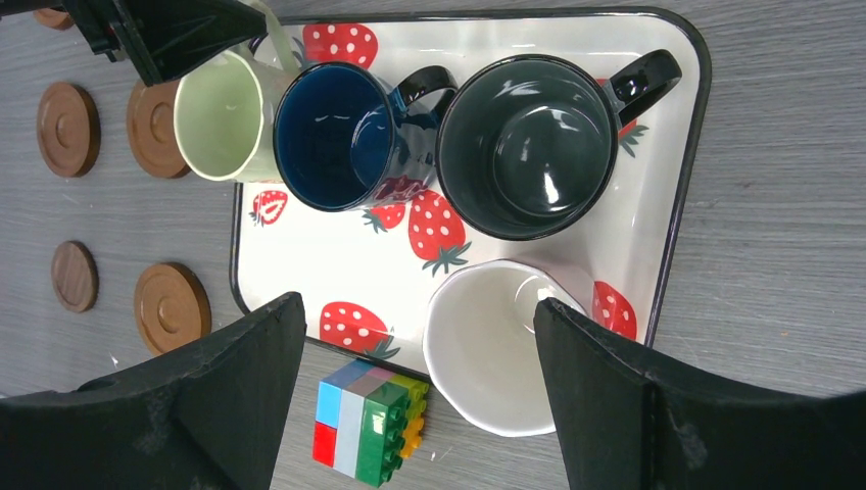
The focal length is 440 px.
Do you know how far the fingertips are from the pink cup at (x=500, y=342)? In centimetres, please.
12.2
